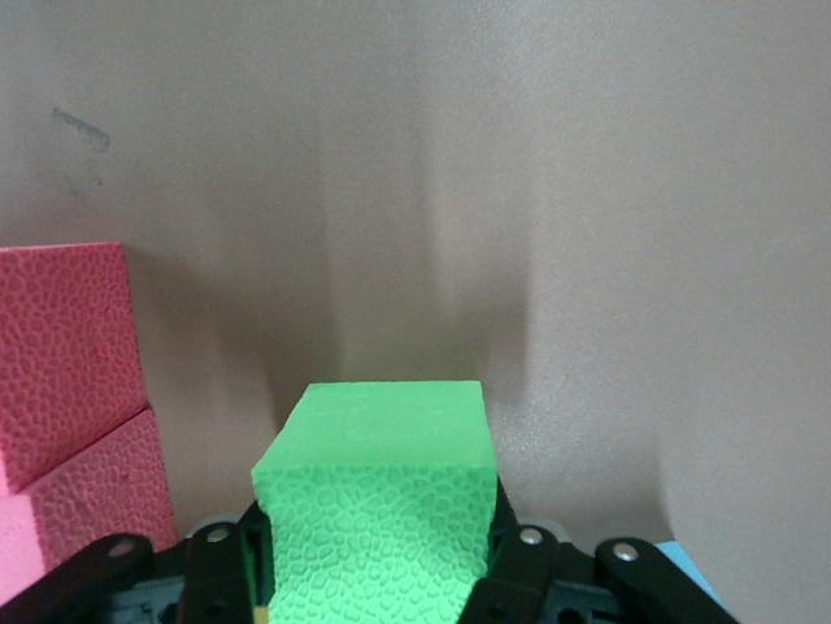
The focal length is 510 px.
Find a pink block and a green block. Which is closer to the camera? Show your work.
Pink block: pixel (70, 371), depth ≈ 14.5 cm
Green block: pixel (377, 477), depth ≈ 11.8 cm
Compare the depths: 11.8 < 14.5
Closer to the camera: green block
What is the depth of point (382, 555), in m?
0.12
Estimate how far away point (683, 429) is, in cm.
17.7
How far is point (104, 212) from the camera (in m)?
0.17
